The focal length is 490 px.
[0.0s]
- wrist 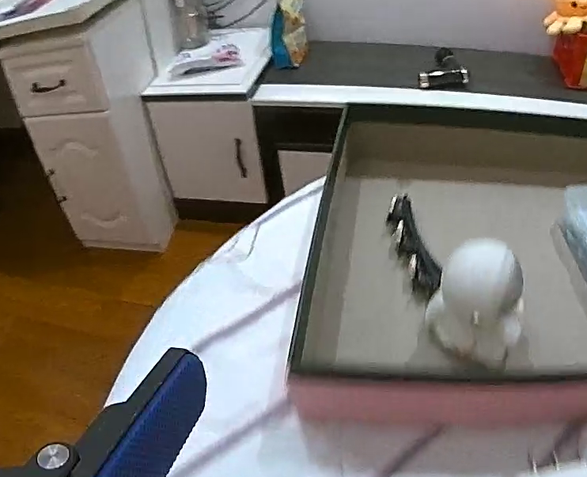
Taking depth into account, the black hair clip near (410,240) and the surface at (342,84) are 0.937 m apart.
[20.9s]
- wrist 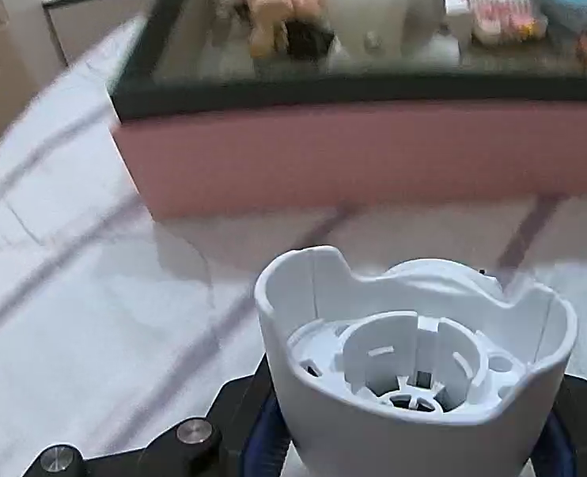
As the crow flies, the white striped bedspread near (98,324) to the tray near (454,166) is 0.135 m.
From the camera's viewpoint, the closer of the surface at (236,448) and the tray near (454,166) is the surface at (236,448).
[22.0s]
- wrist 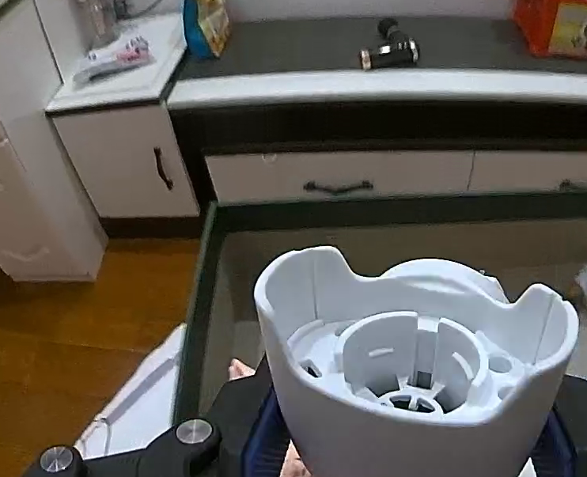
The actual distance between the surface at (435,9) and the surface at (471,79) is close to 0.335 m.
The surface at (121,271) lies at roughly 1.236 m from the camera.
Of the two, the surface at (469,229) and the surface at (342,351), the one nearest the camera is the surface at (342,351).
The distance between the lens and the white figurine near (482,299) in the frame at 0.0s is 0.226 m.
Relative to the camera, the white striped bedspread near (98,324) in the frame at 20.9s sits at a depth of 0.158 m.
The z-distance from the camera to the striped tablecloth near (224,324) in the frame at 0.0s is 0.310 m.
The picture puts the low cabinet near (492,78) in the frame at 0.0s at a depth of 1.143 m.
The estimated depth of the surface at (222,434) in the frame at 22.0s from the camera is 0.083 m.
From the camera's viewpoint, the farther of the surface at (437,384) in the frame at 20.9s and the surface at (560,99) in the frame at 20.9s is the surface at (560,99) in the frame at 20.9s.
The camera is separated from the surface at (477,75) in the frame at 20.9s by 0.131 m.
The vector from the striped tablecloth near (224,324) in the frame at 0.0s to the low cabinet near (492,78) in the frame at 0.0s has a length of 1.106 m.
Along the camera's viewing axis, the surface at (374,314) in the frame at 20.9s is 0.097 m out.
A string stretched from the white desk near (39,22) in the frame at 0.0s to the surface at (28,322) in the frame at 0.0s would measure 0.811 m.
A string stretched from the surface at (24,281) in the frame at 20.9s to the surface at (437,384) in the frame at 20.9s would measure 0.157 m.
